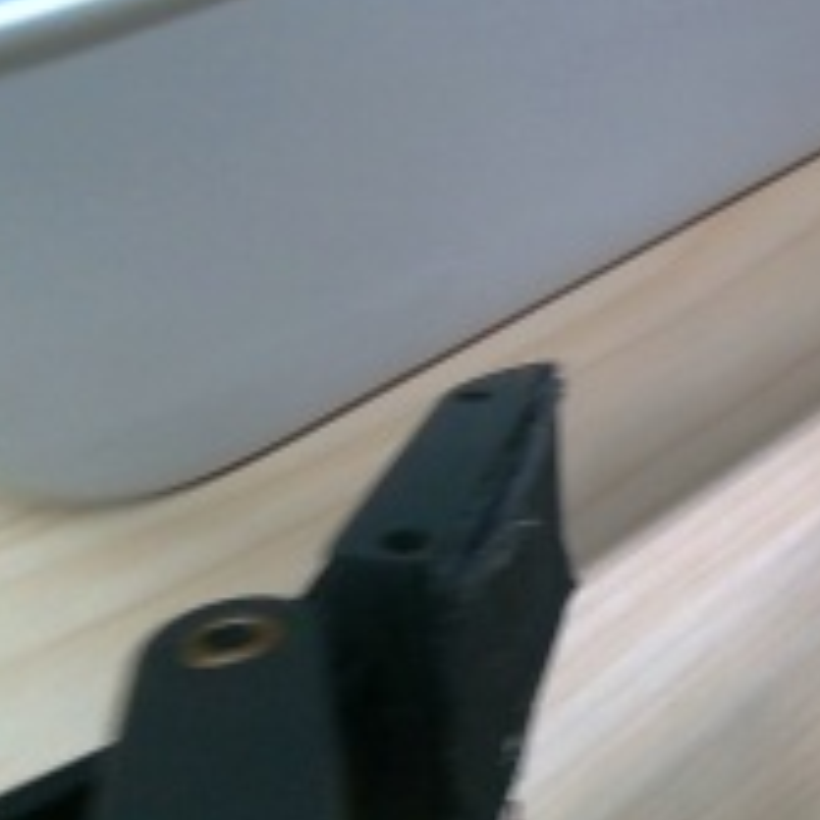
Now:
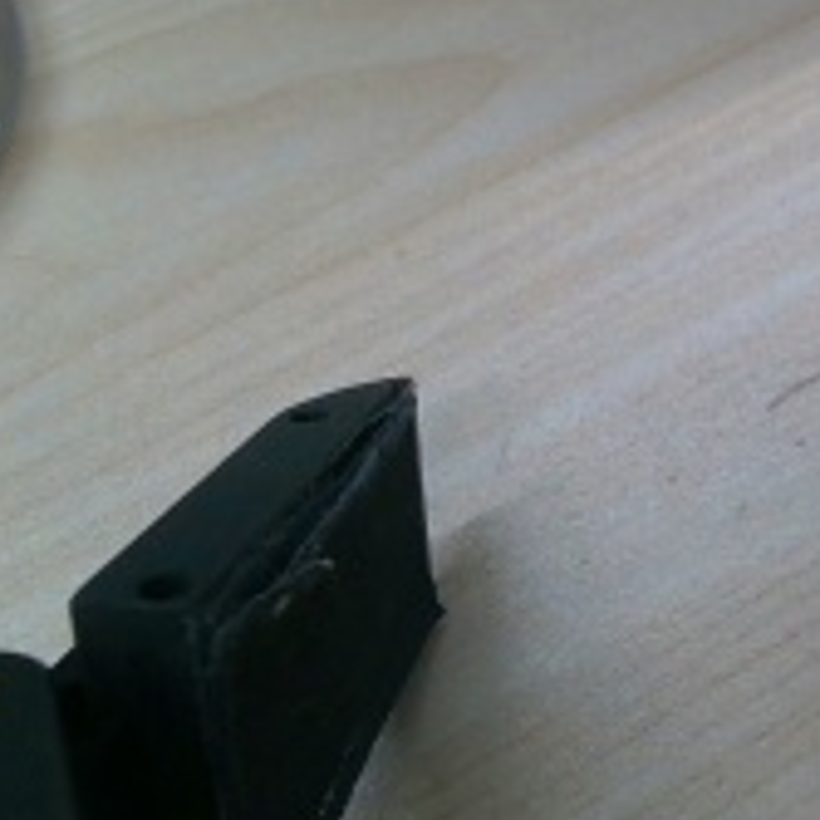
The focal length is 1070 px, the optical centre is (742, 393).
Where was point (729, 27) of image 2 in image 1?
hidden
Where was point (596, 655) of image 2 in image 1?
out of view
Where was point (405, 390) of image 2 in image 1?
on the gripper
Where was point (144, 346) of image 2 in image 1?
out of view
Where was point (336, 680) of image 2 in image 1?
on the gripper
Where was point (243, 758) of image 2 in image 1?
on the gripper
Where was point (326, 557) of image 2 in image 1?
on the gripper
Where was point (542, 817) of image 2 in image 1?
out of view
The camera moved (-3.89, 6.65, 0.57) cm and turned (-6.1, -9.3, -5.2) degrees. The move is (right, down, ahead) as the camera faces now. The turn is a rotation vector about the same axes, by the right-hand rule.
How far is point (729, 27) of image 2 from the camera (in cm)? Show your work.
Same point in image 1: hidden, so can't triangulate
Depth by eye ≈ 13.8 cm
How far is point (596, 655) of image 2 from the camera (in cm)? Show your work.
Same point in image 1: out of view, so can't triangulate
Depth by eye ≈ 10.0 cm
